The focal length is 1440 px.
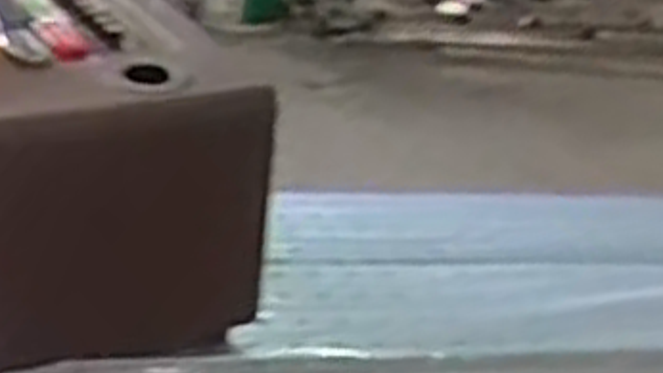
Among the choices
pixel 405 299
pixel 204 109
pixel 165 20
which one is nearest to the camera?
pixel 204 109

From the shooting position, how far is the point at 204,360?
1.142 metres

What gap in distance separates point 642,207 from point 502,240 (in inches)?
9.79

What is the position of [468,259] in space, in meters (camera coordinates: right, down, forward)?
(0.125, 0.067, 1.342)

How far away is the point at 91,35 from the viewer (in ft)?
3.541

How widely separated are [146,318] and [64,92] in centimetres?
19.4

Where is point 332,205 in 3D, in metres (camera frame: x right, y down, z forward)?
(0.001, 0.019, 1.435)

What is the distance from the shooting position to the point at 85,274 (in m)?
1.047

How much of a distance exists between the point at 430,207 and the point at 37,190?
55.8 cm

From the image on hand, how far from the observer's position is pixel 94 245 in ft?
3.384

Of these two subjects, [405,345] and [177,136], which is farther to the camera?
[405,345]

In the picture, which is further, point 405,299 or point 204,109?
point 405,299

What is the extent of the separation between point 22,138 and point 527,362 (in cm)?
52.5

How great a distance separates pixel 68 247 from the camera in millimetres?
1027

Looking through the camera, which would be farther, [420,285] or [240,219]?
[420,285]

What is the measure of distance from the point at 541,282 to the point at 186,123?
473mm

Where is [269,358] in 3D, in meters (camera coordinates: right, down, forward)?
(-0.050, 0.140, 1.169)

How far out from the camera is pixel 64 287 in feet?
3.436

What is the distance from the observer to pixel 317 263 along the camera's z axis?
128.5 centimetres

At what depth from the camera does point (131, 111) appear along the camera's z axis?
3.191ft

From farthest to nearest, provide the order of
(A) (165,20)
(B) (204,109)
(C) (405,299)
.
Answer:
(C) (405,299) → (A) (165,20) → (B) (204,109)

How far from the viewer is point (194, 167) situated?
102.6 centimetres

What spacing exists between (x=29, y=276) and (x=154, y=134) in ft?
0.480
